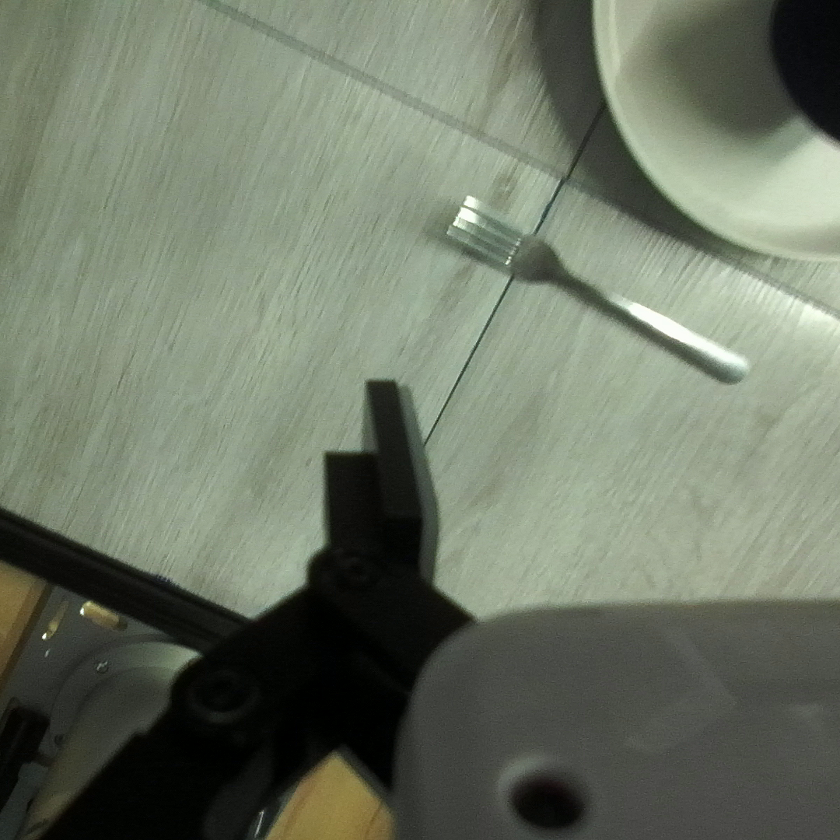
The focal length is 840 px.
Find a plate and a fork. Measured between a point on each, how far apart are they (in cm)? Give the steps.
Plate: pixel (797, 197), depth ≈ 43.4 cm
Fork: pixel (512, 249), depth ≈ 45.0 cm
Offset in the image plane ≈ 14.6 cm
Depth offset = 45.0 - 43.4 = 1.6 cm
Distance = √(offset in the image plane² + depth offset²) = √(14.6² + 1.6²) = 14.7 cm
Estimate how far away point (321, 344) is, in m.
0.466
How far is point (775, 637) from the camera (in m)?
0.077
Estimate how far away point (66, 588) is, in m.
0.492
